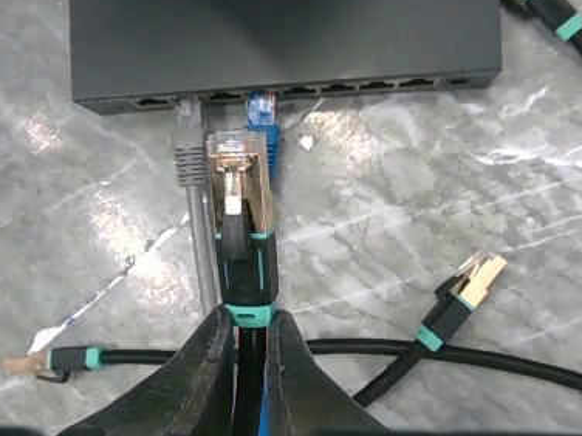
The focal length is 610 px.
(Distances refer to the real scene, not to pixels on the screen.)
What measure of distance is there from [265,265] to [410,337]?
0.12 meters

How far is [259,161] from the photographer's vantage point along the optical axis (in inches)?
5.03

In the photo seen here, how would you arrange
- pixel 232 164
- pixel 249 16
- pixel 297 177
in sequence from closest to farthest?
pixel 232 164 < pixel 249 16 < pixel 297 177

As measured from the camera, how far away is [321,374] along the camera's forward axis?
3.85 inches

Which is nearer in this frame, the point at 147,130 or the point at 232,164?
the point at 232,164

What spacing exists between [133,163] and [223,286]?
0.444ft

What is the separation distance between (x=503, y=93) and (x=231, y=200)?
5.99 inches

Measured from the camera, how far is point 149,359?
24.5 cm

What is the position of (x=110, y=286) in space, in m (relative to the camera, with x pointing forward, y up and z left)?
(0.253, -0.029, 0.076)

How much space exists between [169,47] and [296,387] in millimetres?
171

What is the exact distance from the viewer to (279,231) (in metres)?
0.25

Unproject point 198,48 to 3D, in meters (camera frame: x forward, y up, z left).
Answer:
(0.228, 0.063, 0.034)

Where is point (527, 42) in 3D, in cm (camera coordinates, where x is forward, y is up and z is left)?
(23.9, 6.7, -9.0)

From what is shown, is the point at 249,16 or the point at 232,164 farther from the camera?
the point at 249,16

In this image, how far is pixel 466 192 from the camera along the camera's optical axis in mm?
239

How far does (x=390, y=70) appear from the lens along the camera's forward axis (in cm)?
22.0

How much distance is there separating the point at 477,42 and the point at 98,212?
0.16 meters

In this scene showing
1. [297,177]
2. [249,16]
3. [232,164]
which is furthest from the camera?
[297,177]

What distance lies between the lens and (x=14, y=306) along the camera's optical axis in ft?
0.85

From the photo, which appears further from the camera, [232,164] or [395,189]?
[395,189]

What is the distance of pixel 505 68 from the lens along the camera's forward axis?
239 mm

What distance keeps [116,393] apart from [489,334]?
15.4 cm

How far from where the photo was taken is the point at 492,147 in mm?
239
